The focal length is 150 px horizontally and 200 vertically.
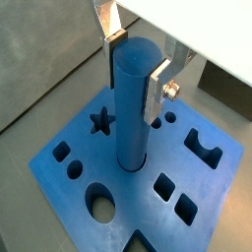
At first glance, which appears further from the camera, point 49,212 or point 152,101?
point 49,212

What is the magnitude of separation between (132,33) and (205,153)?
0.335 m

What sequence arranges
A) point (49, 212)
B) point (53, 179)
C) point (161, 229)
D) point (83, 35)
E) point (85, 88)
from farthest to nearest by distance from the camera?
point (83, 35) → point (85, 88) → point (49, 212) → point (53, 179) → point (161, 229)

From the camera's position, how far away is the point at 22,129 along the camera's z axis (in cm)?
30.8

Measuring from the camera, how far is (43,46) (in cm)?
33.3

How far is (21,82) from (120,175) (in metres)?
0.259

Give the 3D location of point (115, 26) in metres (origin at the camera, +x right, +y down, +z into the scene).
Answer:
(-0.006, -0.065, 0.132)

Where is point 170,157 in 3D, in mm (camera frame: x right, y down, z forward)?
(68, 32, 220)

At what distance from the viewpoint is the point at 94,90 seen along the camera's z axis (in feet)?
1.149

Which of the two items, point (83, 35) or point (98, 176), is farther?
point (83, 35)

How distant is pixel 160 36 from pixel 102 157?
0.340 metres

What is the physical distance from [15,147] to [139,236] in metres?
0.256

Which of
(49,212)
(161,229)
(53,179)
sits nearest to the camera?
(161,229)

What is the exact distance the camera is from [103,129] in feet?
0.950

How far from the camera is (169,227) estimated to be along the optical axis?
0.179 meters

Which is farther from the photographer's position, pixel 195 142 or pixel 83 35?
pixel 83 35

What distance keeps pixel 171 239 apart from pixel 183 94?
23.8 centimetres

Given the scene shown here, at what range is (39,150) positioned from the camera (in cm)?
28.6

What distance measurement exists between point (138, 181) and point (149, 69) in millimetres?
123

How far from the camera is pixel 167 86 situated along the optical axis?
11.8 centimetres

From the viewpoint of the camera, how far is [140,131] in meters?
0.157

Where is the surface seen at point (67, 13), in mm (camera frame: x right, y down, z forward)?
(-130, -200, 357)

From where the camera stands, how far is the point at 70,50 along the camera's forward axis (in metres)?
0.366
